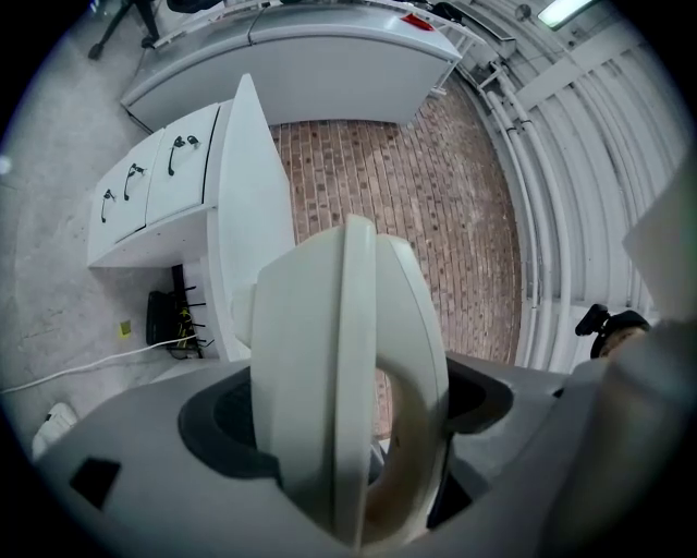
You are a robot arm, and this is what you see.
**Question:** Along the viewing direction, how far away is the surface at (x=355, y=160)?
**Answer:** 81.8 centimetres

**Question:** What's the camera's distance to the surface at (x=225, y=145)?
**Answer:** 19.9 centimetres

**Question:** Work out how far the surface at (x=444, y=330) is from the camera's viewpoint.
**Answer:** 94.4 centimetres

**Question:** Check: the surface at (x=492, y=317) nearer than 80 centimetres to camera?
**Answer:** no

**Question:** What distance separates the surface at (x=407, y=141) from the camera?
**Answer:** 85.5 centimetres

